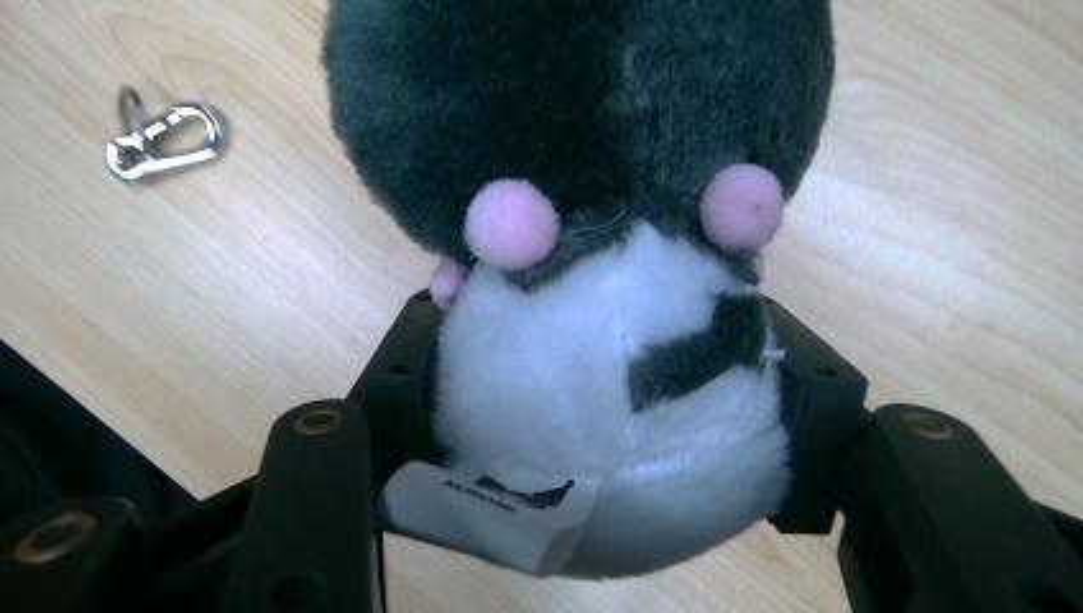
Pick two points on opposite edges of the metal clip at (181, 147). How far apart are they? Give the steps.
Real size ≈ 3.5 cm
Opposite edges: (127, 133), (214, 156)
Apparent size = sqrt((214 - 127)^2 + (156 - 133)^2) = 90 px
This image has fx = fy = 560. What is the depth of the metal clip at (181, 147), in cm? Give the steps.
Depth = focal length * real size / apparent size = 560 * 3.5 / 90 = 21.8 cm
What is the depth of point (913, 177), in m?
0.204
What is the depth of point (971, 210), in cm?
20.3
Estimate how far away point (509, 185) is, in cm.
6.6
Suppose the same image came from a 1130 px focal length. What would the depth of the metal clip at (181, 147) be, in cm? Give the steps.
Depth = focal length * real size / apparent size = 1130 * 3.5 / 90 = 43.9 cm
